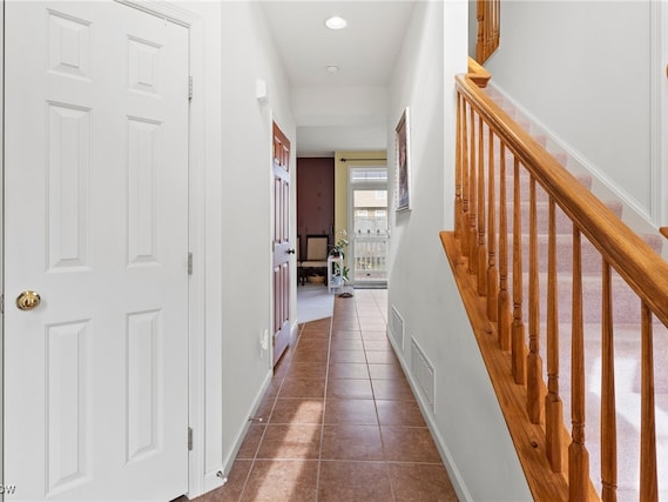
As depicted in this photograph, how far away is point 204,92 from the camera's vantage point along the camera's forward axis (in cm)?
152

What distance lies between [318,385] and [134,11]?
239cm

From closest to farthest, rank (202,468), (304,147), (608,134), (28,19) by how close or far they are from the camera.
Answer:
(28,19) → (202,468) → (608,134) → (304,147)

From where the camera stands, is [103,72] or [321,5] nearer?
[103,72]

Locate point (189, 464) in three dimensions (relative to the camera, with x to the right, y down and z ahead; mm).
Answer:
(-618, 912, 1494)

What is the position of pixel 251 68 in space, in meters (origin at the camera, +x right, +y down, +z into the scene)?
(-0.51, -1.13, 2.18)

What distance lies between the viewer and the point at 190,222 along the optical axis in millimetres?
1500

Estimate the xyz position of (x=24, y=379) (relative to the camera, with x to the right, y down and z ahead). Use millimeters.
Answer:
(-1021, 421, 1138)

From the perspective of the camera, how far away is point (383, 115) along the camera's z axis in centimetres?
406

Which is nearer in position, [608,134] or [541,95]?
[608,134]

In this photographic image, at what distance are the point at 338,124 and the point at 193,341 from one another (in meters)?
3.35

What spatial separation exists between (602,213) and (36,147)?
1631mm

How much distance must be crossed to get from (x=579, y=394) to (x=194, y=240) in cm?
141

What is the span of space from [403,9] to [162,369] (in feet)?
9.02

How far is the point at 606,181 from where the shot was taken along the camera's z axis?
2216mm

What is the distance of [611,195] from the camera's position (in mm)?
2163

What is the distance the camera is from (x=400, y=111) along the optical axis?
3.15 meters

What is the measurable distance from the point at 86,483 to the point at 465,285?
164cm

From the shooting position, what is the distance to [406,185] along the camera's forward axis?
8.94 ft

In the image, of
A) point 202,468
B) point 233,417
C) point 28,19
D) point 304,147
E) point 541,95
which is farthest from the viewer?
point 304,147

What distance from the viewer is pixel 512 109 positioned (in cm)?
309

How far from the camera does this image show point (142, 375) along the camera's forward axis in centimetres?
138
